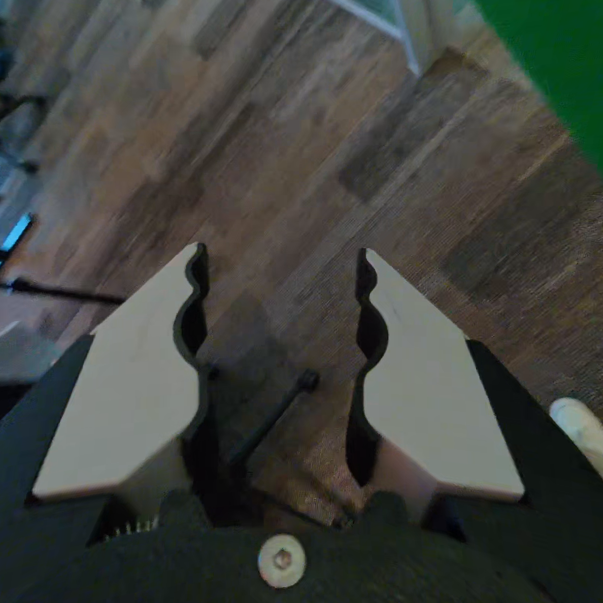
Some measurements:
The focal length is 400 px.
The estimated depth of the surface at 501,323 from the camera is 3.4 ft.
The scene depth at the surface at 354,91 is 4.3 ft.
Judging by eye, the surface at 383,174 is 4.0 ft from the camera.
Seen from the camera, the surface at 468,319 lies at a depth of 3.5 ft.
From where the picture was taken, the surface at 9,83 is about 7.7 ft away.
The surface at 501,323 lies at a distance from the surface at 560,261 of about 0.7 ft.
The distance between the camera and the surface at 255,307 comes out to 4.5 ft.
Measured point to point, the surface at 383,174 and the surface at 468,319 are 1.7 ft apart.
